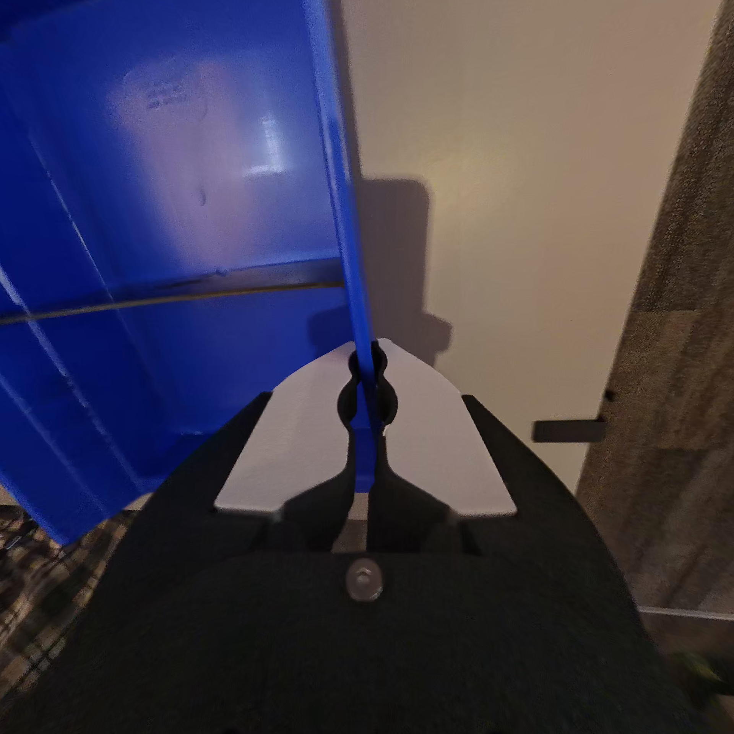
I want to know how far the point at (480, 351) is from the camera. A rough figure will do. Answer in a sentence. The distance from the camera to the point at (480, 351) is 0.21 m.
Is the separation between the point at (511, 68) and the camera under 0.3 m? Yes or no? yes
